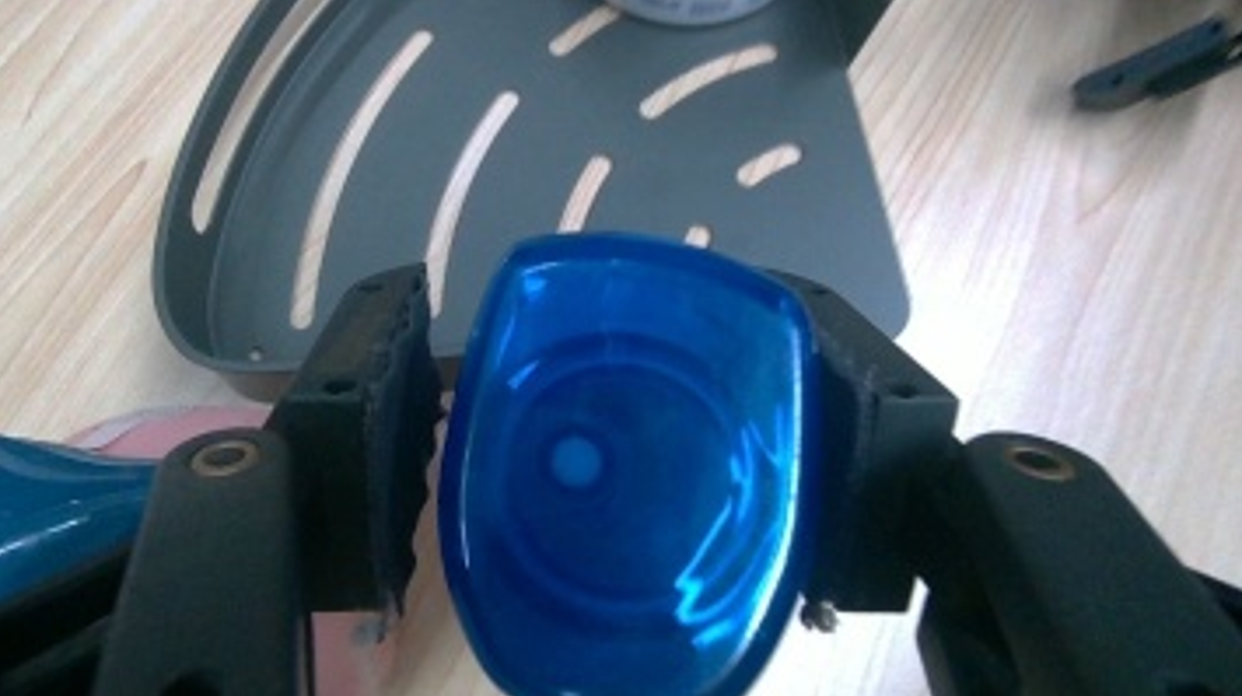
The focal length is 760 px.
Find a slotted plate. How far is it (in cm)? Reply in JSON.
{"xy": [481, 113], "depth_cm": 26.3}
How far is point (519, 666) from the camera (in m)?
0.08
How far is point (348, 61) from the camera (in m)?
0.27
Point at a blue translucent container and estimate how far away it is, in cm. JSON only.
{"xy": [624, 505], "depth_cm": 8.2}
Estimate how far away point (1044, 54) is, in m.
0.27
